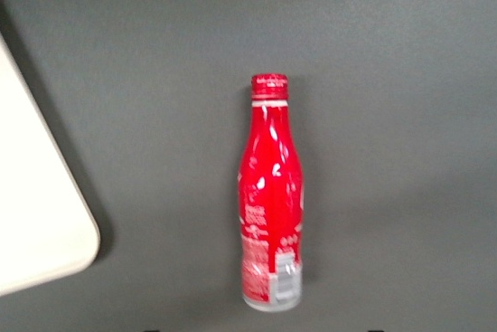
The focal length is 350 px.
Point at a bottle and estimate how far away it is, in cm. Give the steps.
Position in the image: (271, 190)
Edge pixels: (266, 73), (275, 311)
Size in the image = sqrt((275 - 266)^2 + (311 - 73)^2) = 238 px
Real size: about 18.7 cm
Depth = focal length * real size / size in the image = 350 * 18.7 / 238 = 27.5 cm
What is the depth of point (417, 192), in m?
0.320
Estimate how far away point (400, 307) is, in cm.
35.8
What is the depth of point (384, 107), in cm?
29.4
